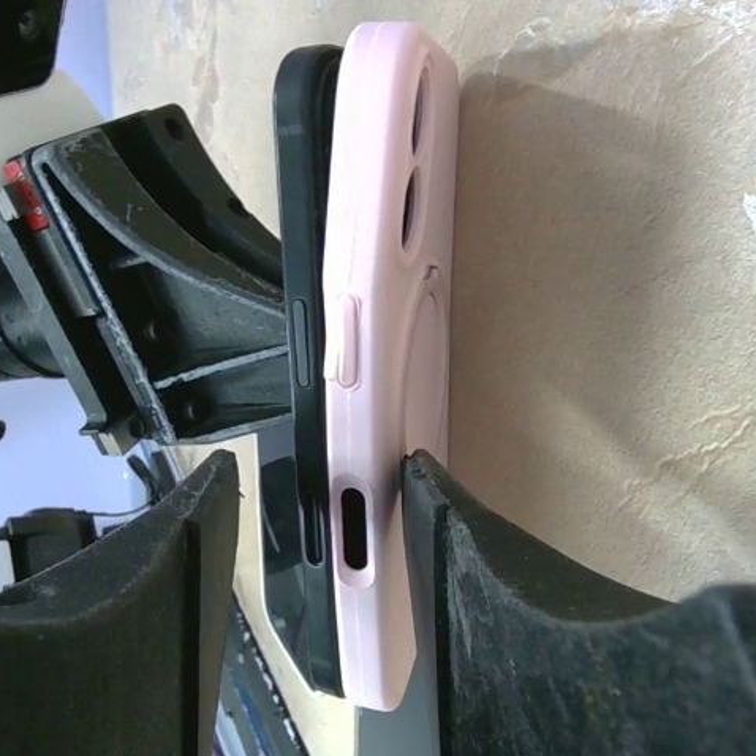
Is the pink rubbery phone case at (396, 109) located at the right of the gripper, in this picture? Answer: Yes.
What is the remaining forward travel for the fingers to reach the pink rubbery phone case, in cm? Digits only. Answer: 3.8
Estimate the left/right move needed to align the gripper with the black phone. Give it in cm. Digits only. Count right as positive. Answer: -0.3
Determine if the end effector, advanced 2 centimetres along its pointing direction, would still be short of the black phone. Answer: Yes.
